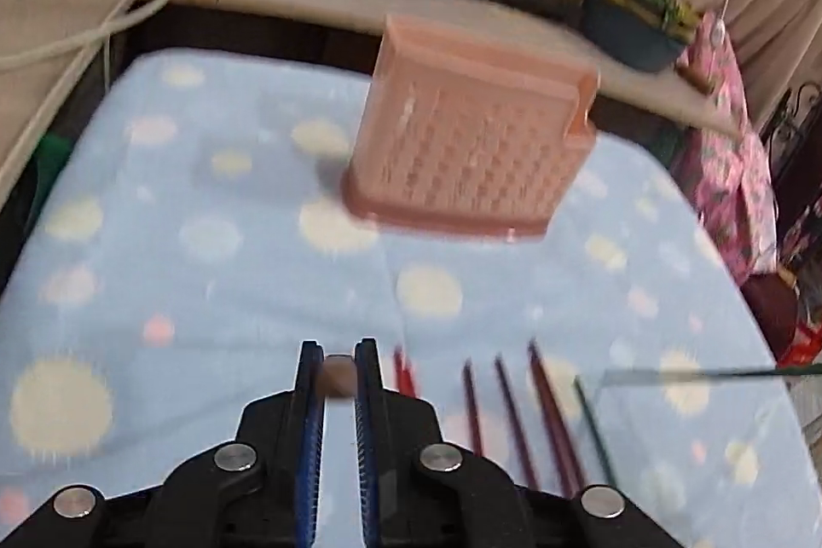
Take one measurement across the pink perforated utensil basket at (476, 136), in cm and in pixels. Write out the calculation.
Actual size ≈ 15.5 cm
Edge pixels: (452, 233), (495, 43)
Apparent size = √((495 - 452)² + (233 - 43)²) = 195 px
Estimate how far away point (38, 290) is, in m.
0.295
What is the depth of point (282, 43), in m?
0.694
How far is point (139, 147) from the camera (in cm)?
41.3
